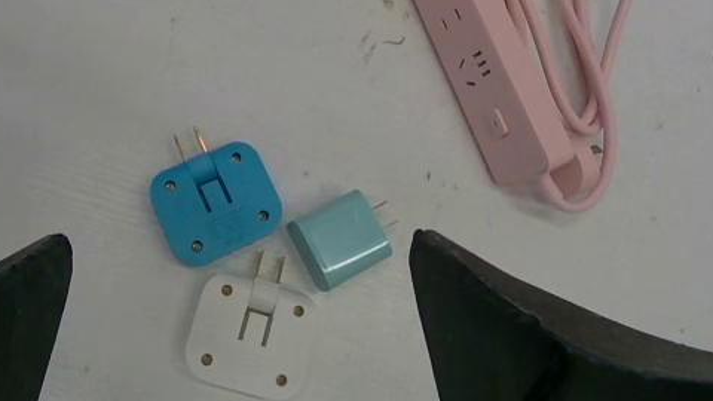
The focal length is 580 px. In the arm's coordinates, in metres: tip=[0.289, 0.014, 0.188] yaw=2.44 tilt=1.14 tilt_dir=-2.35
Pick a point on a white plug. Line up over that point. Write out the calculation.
White plug: pixel (251, 336)
Spot straight below the gripper: (205, 279)
Gap right in the image ≈ 0.024 m
Gap up in the image ≈ -0.028 m
Image right, in the arm's axes = (cos(yaw), sin(yaw)) = (cos(2.44), sin(2.44)) = (-0.764, 0.645)
Image up, in the arm's axes = (-sin(yaw), cos(yaw)) = (-0.645, -0.764)
Move = gap right × image right + gap up × image up = 0.024 × (-0.764, 0.645) + (-0.028) × (-0.645, -0.764) = (0.000, 0.037) m
Goal = tip + move = (0.289, 0.014) + (0.000, 0.037) = (0.289, 0.051) m
Distance to move = √(0.000² + 0.037²) = 0.037 m
Lined up before the move (within 0.02 m)? 0.037 ≥ 0.02, so no
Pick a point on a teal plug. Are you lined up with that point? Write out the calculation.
Teal plug: pixel (339, 239)
Spot straight below the gripper: (205, 279)
Gap right in the image ≈ 0.069 m
Gap up in the image ≈ 0.020 m
Image right, in the arm's axes = (cos(yaw), sin(yaw)) = (cos(2.44), sin(2.44)) = (-0.764, 0.645)
Image up, in the arm's axes = (-sin(yaw), cos(yaw)) = (-0.645, -0.764)
Move = gap right × image right + gap up × image up = 0.069 × (-0.764, 0.645) + 0.020 × (-0.645, -0.764) = (-0.066, 0.029) m
Goal = tip + move = (0.289, 0.014) + (-0.066, 0.029) = (0.223, 0.043) m
Distance to move = √((-0.066)² + 0.029²) = 0.072 m
Lined up (within 0.02 m)? 0.072 ≥ 0.02, so no
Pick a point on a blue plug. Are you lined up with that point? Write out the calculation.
Blue plug: pixel (216, 204)
Spot straight below the gripper: (205, 279)
Gap right in the image ≈ 0.004 m
Gap up in the image ≈ 0.040 m
Image right, in the arm's axes = (cos(yaw), sin(yaw)) = (cos(2.44), sin(2.44)) = (-0.764, 0.645)
Image up, in the arm's axes = (-sin(yaw), cos(yaw)) = (-0.645, -0.764)
Move = gap right × image right + gap up × image up = 0.004 × (-0.764, 0.645) + 0.040 × (-0.645, -0.764) = (-0.029, -0.028) m
Goal = tip + move = (0.289, 0.014) + (-0.029, -0.028) = (0.260, -0.014) m
Distance to move = √((-0.029)² + (-0.028)²) = 0.040 m
Lined up (within 0.02 m)? 0.040 ≥ 0.02, so no
